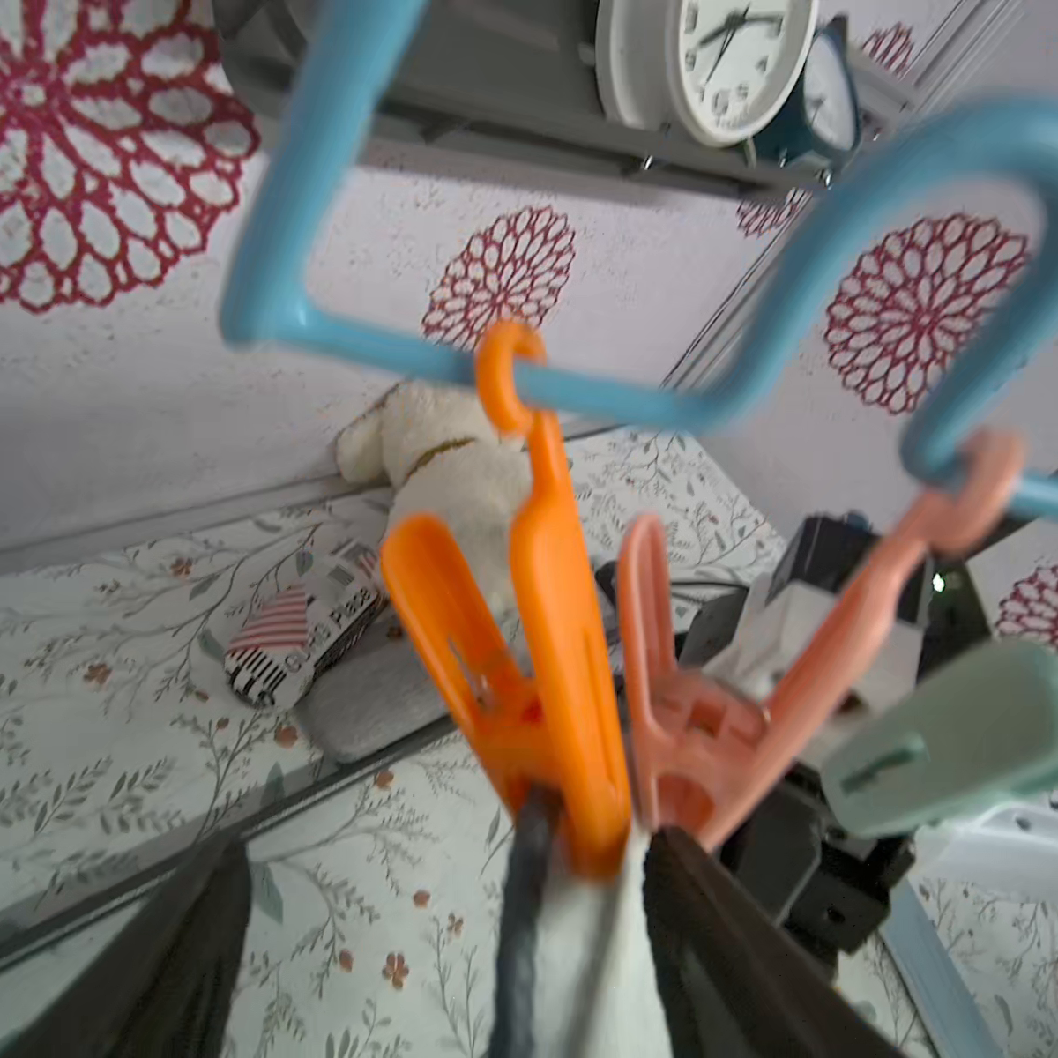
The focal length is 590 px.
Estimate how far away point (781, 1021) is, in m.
0.06
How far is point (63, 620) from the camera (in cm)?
39.7
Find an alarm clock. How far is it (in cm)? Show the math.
Pixel: (699, 63)
Endpoints: (598, 73), (800, 73)
Size in the image = 800 - 598 = 202 px
Physical size: about 11.6 cm
Distance = focal length * physical size / size in the image = 590 * 11.6 / 202 = 33.9 cm
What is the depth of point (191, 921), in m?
0.07
